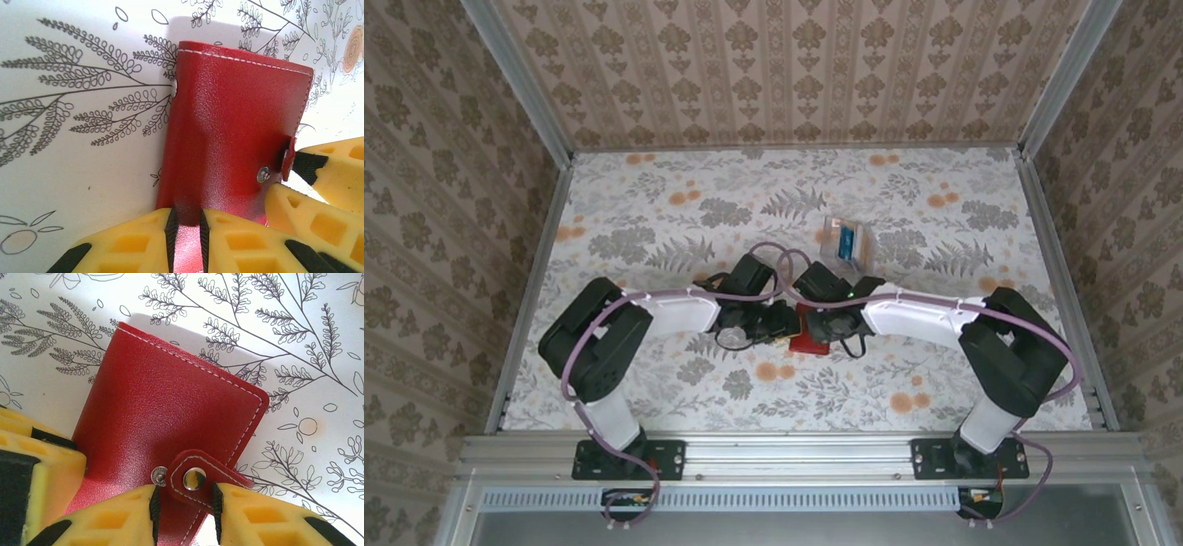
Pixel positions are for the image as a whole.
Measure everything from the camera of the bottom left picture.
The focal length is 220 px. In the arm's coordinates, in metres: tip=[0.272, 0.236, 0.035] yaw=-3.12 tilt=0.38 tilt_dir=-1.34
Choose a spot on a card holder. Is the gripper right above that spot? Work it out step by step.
Card holder: at (165, 409)
Going straight down, the gripper lands at: (186, 493)
Error right in the picture ≈ -0.008 m
Error up in the picture ≈ 0.035 m
Picture right, in the arm's axes = (cos(yaw), sin(yaw)) = (cos(-3.12), sin(-3.12)) = (-1.000, -0.022)
Picture up, in the arm's axes = (-sin(yaw), cos(yaw)) = (0.022, -1.000)
Move = error right · picture right + error up · picture up = -0.008 · (-1.000, -0.022) + 0.035 · (0.022, -1.000) = (0.009, -0.035) m
Goal = tip + move = (0.272, 0.236) + (0.009, -0.035) = (0.281, 0.201) m
Length of the move = √(0.009² + (-0.035)²) = 0.036 m
Lined up (within 0.02 m)? 0.036 ≥ 0.02, so no
